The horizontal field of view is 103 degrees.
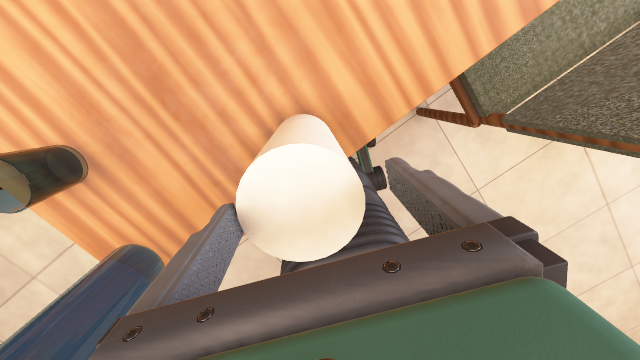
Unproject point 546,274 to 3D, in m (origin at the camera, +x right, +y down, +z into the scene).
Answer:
(0.059, 0.025, 0.067)

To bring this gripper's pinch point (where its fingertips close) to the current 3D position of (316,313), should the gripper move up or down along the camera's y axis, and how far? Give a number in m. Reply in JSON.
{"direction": "down", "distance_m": 0.019}

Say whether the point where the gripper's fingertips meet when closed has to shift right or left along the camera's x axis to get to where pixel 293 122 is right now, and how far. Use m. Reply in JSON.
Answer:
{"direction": "left", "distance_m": 0.024}

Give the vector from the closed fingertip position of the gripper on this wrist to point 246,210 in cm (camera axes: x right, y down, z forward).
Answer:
(-4.5, 0.9, -0.8)

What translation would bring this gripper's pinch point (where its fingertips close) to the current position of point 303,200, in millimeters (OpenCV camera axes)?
(-6, 2, -8)

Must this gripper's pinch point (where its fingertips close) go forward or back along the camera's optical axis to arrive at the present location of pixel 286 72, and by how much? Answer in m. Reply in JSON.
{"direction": "forward", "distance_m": 0.167}

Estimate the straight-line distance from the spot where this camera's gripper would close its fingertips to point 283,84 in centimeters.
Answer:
22.9

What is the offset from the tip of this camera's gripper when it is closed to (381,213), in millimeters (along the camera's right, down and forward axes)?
(141, 62, 382)

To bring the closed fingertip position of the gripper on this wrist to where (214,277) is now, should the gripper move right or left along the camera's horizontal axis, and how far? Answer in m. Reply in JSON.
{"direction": "left", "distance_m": 0.049}

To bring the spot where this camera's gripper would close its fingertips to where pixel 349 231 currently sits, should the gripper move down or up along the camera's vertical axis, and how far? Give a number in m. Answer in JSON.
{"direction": "down", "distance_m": 0.026}

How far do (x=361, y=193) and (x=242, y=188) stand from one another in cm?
8.1

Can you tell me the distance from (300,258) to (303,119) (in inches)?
6.70

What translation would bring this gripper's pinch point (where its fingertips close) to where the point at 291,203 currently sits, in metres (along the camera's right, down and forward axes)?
(-0.014, 0.005, -0.008)

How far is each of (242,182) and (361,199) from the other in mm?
82

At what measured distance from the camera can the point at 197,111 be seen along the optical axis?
1.191 feet

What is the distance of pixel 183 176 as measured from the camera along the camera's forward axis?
0.393m

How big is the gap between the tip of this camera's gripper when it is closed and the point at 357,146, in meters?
0.224

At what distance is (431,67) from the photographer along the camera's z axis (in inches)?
14.17

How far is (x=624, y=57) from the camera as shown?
1.677 ft

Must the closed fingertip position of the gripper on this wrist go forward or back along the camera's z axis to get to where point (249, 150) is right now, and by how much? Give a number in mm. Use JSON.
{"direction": "forward", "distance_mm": 200}
